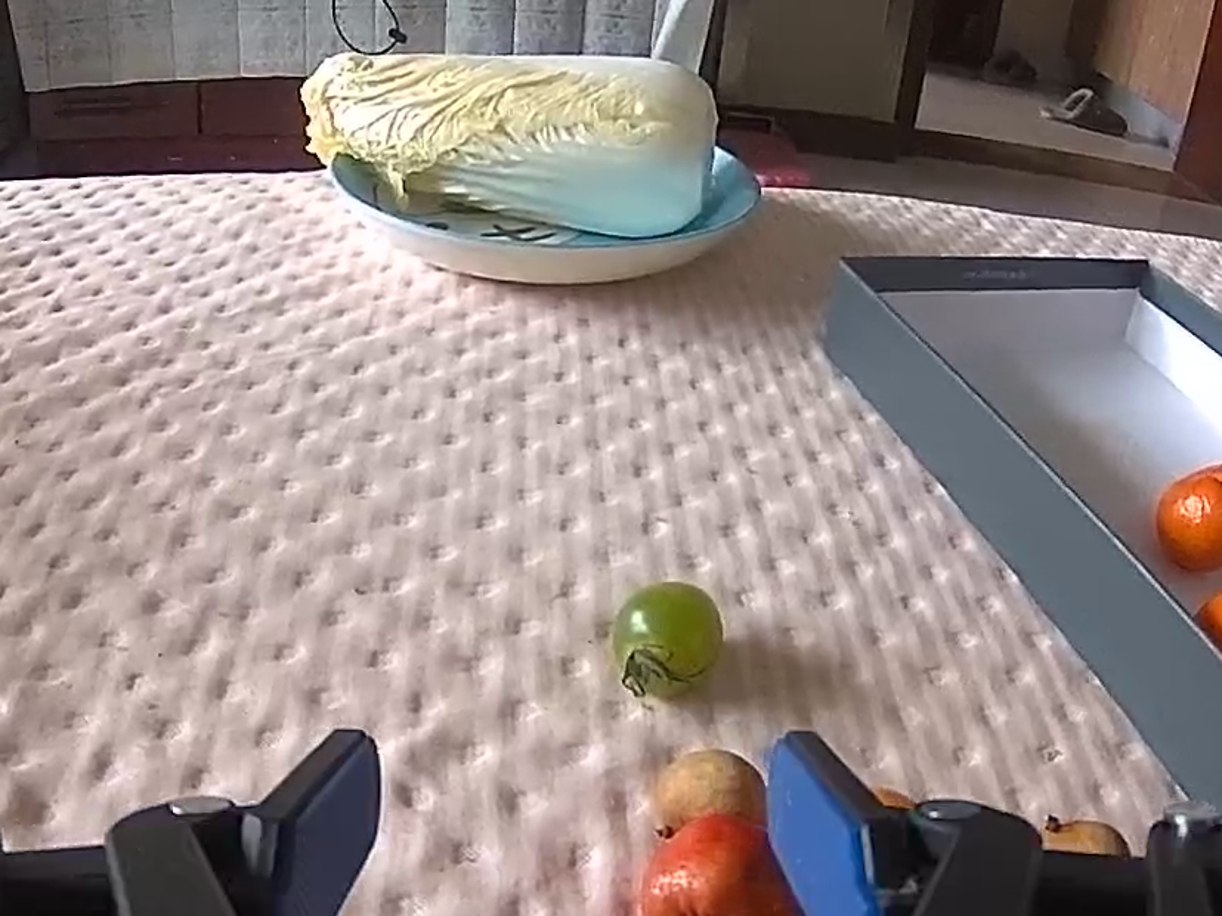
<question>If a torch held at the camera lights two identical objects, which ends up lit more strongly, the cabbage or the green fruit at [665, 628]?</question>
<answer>the green fruit</answer>
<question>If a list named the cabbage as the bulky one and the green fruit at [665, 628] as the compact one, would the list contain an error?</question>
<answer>no</answer>
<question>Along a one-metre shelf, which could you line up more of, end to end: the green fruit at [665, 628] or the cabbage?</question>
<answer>the green fruit</answer>
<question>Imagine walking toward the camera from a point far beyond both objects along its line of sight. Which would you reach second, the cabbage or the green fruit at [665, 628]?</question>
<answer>the green fruit</answer>
